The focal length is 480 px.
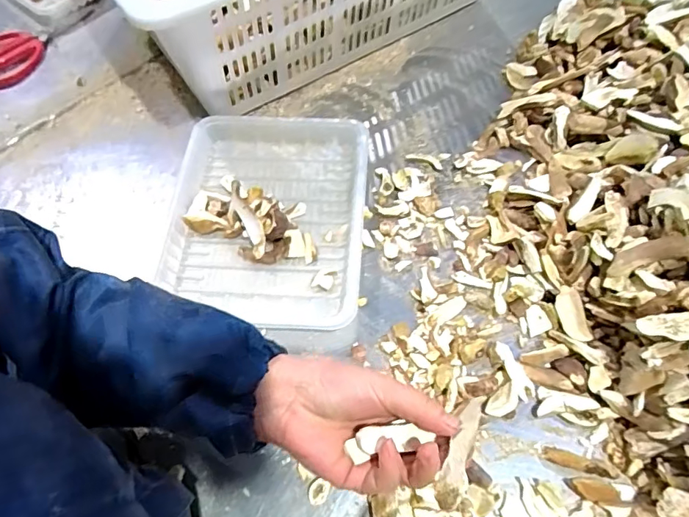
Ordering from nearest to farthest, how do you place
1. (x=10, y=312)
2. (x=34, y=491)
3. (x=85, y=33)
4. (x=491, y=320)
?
(x=34, y=491) < (x=10, y=312) < (x=491, y=320) < (x=85, y=33)

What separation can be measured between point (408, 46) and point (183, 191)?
36.8 centimetres

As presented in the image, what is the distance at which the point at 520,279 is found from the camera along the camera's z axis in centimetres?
48.5

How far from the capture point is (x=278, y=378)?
0.307 meters

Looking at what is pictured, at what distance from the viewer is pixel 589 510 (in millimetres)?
382

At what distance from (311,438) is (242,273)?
0.245 m

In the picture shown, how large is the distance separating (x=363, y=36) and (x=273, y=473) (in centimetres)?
52.8

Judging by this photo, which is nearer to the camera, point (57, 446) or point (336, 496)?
point (57, 446)

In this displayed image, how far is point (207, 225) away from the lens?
20.48 inches

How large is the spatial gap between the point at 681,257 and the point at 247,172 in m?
0.440

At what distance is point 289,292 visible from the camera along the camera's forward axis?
487mm

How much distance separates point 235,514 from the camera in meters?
0.397

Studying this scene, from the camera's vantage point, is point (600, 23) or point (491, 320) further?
point (600, 23)

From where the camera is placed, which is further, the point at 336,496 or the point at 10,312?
the point at 336,496

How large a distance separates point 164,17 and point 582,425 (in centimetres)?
51.1

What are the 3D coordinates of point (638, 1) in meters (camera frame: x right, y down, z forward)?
(0.362, -0.317, 0.594)

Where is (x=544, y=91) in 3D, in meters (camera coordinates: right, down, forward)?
(0.242, -0.202, 0.584)

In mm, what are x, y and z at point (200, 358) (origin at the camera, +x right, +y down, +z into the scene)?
(-89, 62, 296)

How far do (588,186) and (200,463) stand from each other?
44.9cm

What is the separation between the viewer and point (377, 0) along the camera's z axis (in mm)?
587

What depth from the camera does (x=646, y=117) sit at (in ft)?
1.666

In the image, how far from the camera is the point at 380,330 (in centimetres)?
46.6

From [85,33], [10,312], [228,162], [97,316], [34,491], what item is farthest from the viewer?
[85,33]
